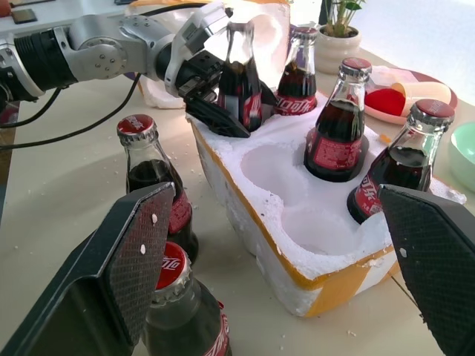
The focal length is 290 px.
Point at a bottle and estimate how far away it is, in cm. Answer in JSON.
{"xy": [404, 165], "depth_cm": 23.0}
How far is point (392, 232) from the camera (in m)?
0.093
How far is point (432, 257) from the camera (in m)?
0.072
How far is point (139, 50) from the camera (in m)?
0.330
